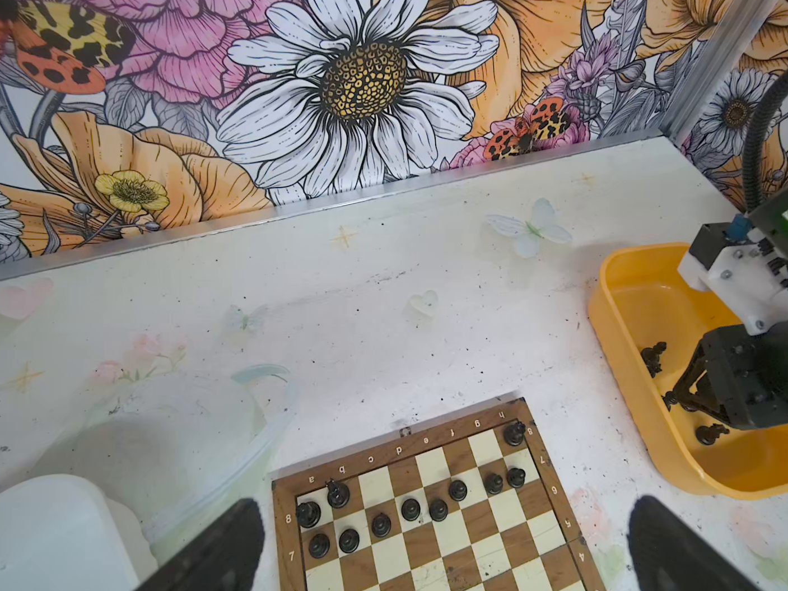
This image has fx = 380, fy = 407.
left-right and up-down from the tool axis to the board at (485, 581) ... Right by 32 mm, down by 227 mm
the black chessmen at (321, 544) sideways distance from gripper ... Left by 96 mm
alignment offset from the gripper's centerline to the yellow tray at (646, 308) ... Right by 249 mm, down by 123 mm
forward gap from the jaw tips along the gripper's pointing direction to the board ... 114 mm
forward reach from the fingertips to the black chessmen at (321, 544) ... 125 mm
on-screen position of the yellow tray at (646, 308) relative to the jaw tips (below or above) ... Above
